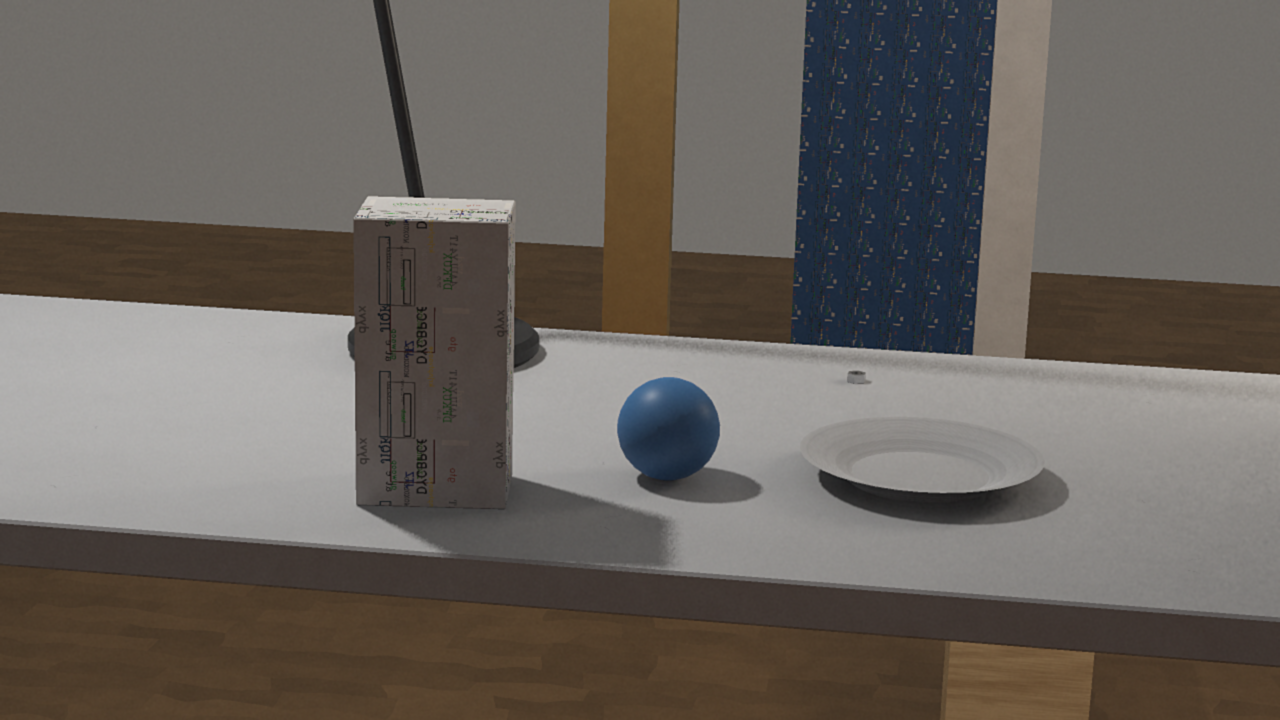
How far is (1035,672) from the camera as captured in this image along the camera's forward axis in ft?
8.900

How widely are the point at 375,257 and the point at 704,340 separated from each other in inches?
19.34

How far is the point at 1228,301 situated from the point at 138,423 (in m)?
4.623

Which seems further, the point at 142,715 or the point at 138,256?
the point at 138,256

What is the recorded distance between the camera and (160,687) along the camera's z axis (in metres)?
3.268

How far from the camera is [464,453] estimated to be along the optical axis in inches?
53.63

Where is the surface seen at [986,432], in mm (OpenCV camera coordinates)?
(234, 49, 1498)

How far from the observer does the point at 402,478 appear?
136.7 centimetres

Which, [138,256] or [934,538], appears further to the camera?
[138,256]

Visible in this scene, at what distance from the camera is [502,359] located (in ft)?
4.415

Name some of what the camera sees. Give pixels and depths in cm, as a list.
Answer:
- box [434,352]: 134.5 cm

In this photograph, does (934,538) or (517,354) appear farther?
(517,354)

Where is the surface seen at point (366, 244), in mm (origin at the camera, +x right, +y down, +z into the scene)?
(-164, -69, 1327)

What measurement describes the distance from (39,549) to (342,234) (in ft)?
16.197

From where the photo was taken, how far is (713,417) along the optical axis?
1.415m

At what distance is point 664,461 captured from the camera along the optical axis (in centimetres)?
140.4

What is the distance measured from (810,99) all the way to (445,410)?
126.48 inches

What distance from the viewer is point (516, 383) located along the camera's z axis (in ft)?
5.378
